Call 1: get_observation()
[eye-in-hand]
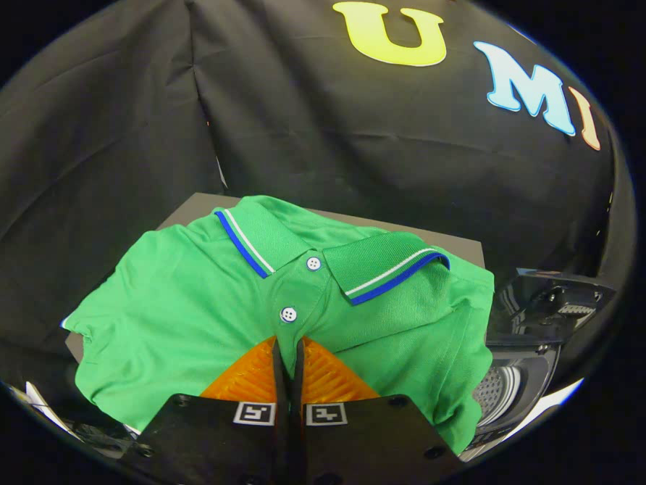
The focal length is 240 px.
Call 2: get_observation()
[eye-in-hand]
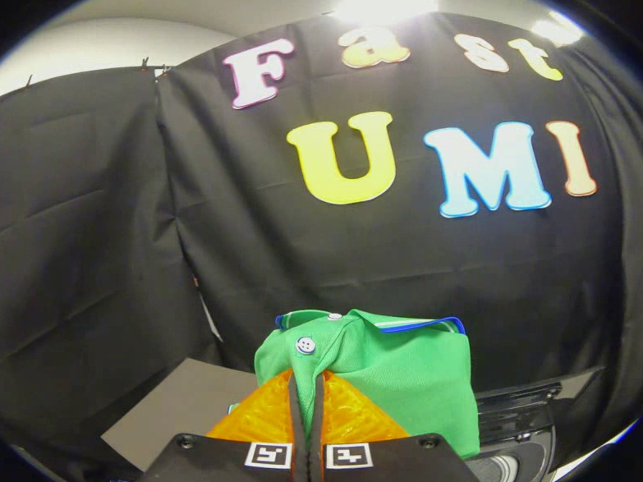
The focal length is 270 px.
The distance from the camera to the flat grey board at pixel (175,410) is 30.4cm.
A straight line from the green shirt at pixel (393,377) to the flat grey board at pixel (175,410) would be 40.4cm long.
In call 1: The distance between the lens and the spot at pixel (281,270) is 16.5cm.
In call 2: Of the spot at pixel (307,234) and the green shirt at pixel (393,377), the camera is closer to the green shirt at pixel (393,377).
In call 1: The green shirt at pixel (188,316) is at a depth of 15.1cm.
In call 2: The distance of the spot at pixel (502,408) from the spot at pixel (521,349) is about 34.7cm.
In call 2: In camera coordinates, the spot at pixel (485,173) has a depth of 66.3cm.
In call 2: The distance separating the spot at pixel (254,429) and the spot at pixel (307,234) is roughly 78.4cm.
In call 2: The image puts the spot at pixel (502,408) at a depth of 71.6cm.
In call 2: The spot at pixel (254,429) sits 7.2cm from the camera.
